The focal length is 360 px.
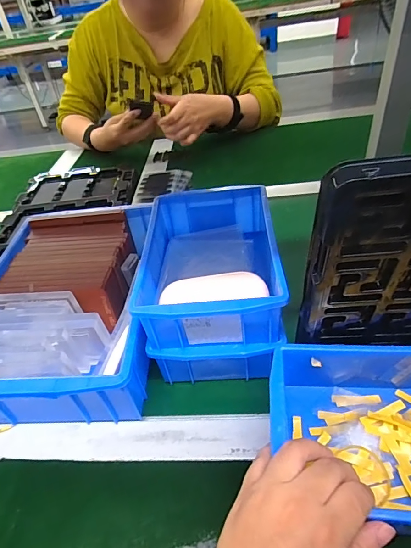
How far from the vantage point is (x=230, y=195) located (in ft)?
1.441

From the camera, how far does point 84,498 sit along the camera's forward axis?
300 millimetres

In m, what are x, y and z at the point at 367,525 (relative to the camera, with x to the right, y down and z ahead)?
(0.098, 0.152, 0.215)

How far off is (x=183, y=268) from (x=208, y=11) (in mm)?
686

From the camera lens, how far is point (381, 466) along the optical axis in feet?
0.939

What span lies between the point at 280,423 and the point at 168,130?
0.611m

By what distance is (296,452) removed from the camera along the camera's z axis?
9.45 inches

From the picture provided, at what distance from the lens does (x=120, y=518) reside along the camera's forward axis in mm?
287

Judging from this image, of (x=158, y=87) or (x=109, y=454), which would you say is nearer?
(x=109, y=454)

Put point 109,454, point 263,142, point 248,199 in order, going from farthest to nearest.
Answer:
1. point 263,142
2. point 248,199
3. point 109,454

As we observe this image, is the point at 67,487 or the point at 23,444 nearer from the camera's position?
the point at 67,487

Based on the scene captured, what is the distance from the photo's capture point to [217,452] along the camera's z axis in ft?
1.047

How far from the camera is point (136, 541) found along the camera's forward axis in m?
0.274

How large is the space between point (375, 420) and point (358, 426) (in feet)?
0.049

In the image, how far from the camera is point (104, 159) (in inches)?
33.94

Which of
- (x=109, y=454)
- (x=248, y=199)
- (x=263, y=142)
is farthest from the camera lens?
(x=263, y=142)

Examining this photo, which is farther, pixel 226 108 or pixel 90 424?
pixel 226 108

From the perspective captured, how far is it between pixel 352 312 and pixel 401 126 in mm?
389

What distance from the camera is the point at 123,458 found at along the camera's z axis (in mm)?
323

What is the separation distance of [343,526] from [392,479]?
0.106 meters

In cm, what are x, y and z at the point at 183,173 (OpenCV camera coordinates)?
(-4.5, -19.8, 73.2)

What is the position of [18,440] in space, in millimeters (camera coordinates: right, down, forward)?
(-185, 165, 348)

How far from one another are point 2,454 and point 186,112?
2.081 feet
